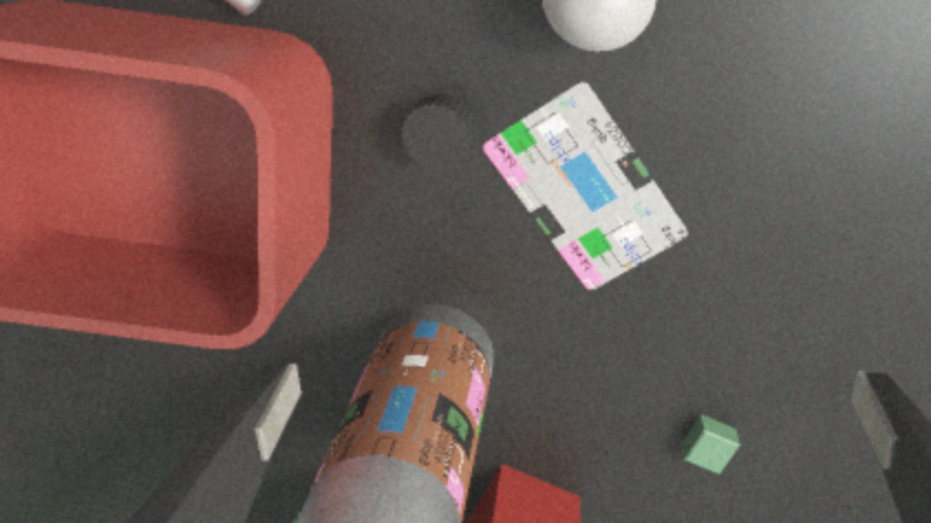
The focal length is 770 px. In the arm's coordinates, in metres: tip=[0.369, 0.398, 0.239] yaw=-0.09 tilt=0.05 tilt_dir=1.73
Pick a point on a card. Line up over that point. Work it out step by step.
Card: at (585, 186)
Where the gripper would land: (584, 98)
Offset right in the picture ~ 0.001 m
Offset up in the picture ~ -0.040 m
Picture right, in the arm's axes = (cos(yaw), sin(yaw)) = (cos(-0.09), sin(-0.09)) = (0.996, -0.090)
Picture up, in the arm's axes = (-sin(yaw), cos(yaw)) = (0.090, 0.996)
Move = offset right * picture right + offset up * picture up = 0.001 * (0.996, -0.090) + (-0.040) * (0.090, 0.996) = (-0.003, -0.040) m
Goal = tip + move = (0.369, 0.398) + (-0.003, -0.040) = (0.366, 0.358) m
Distance to move = sqrt((-0.003)**2 + (-0.040)**2) = 0.040 m
Already lined up (within 0.02 m)? 0.040 >= 0.02, so no
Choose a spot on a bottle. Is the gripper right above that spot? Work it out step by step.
Bottle: at (389, 497)
Where the gripper would land: (584, 98)
Offset right in the picture ~ -0.063 m
Offset up in the picture ~ -0.104 m
Picture right, in the arm's axes = (cos(yaw), sin(yaw)) = (cos(-0.09), sin(-0.09)) = (0.996, -0.090)
Picture up, in the arm's axes = (-sin(yaw), cos(yaw)) = (0.090, 0.996)
Move = offset right * picture right + offset up * picture up = -0.063 * (0.996, -0.090) + (-0.104) * (0.090, 0.996) = (-0.072, -0.098) m
Goal = tip + move = (0.369, 0.398) + (-0.072, -0.098) = (0.297, 0.300) m
Distance to move = sqrt((-0.072)**2 + (-0.098)**2) = 0.122 m
Lined up (within 0.02 m)? 0.122 >= 0.02, so no
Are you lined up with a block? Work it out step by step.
Block: at (711, 444)
Where the gripper would land: (584, 98)
Offset right in the picture ~ 0.063 m
Offset up in the picture ~ -0.170 m
Picture right, in the arm's axes = (cos(yaw), sin(yaw)) = (cos(-0.09), sin(-0.09)) = (0.996, -0.090)
Picture up, in the arm's axes = (-sin(yaw), cos(yaw)) = (0.090, 0.996)
Move = offset right * picture right + offset up * picture up = 0.063 * (0.996, -0.090) + (-0.170) * (0.090, 0.996) = (0.047, -0.175) m
Goal = tip + move = (0.369, 0.398) + (0.047, -0.175) = (0.416, 0.223) m
Distance to move = sqrt(0.047**2 + (-0.175)**2) = 0.181 m
Lined up (within 0.02 m)? 0.181 >= 0.02, so no
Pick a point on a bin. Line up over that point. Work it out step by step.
Bin: at (102, 168)
Where the gripper would land: (584, 98)
Offset right in the picture ~ -0.214 m
Offset up in the picture ~ -0.034 m
Picture right, in the arm's axes = (cos(yaw), sin(yaw)) = (cos(-0.09), sin(-0.09)) = (0.996, -0.090)
Picture up, in the arm's axes = (-sin(yaw), cos(yaw)) = (0.090, 0.996)
Move = offset right * picture right + offset up * picture up = -0.214 * (0.996, -0.090) + (-0.034) * (0.090, 0.996) = (-0.216, -0.015) m
Goal = tip + move = (0.369, 0.398) + (-0.216, -0.015) = (0.153, 0.383) m
Distance to move = sqrt((-0.216)**2 + (-0.015)**2) = 0.217 m
Already lined up (within 0.02 m)? 0.217 >= 0.02, so no
